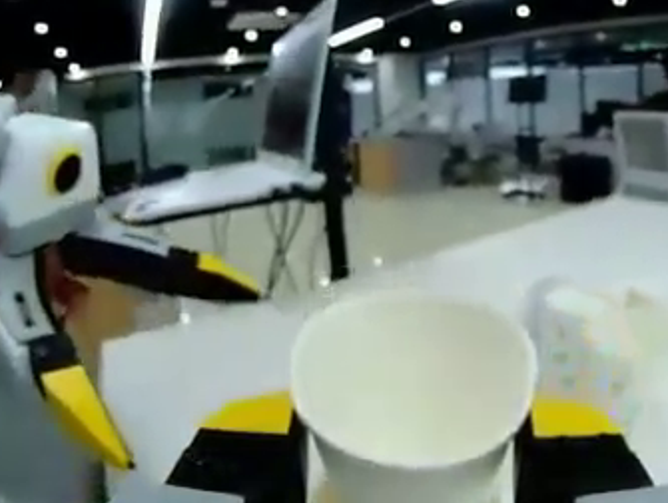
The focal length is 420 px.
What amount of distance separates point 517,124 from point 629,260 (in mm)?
5028

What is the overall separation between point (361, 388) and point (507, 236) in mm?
728

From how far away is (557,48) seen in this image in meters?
4.36

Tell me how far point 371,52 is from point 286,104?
18.350 feet

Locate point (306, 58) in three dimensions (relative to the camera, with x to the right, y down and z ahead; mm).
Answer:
(-47, -273, 563)

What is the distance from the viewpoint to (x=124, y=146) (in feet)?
18.47

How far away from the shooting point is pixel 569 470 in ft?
0.23

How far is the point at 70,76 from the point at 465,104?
595.7 centimetres

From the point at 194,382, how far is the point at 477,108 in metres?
5.51

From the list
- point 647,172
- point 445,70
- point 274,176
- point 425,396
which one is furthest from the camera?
point 445,70

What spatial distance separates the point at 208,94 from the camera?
560.6 cm

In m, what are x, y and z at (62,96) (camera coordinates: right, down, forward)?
(-4.347, -2.205, 5.289)

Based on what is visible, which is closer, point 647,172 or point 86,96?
point 647,172

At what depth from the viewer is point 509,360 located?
3.81 inches

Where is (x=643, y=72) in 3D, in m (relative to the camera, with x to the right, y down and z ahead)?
(3.666, -2.118, 3.749)

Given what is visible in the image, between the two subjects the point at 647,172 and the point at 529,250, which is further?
the point at 647,172

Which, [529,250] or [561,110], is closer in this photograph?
[529,250]

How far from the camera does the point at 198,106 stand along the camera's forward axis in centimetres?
561.4

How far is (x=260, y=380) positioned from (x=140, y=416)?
12.0 cm

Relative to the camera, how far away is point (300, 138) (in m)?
0.55

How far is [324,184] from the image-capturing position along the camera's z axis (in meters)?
0.55

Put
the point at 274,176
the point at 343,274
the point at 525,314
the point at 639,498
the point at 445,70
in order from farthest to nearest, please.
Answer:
1. the point at 445,70
2. the point at 343,274
3. the point at 274,176
4. the point at 525,314
5. the point at 639,498

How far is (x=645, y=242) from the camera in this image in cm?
60.8
